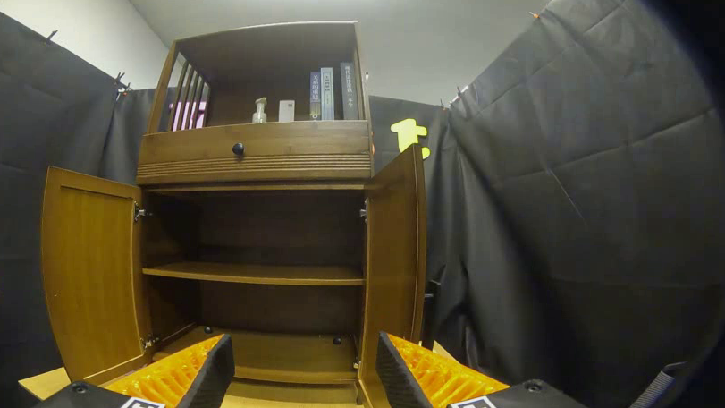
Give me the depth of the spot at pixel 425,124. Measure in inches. 64.7 inches
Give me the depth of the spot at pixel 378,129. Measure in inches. 63.8 inches
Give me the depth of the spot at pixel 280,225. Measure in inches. 44.7 inches
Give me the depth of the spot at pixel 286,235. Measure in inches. 44.6 inches
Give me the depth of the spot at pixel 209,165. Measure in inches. 28.3 inches
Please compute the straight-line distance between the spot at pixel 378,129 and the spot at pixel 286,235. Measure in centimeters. 90.3 centimeters
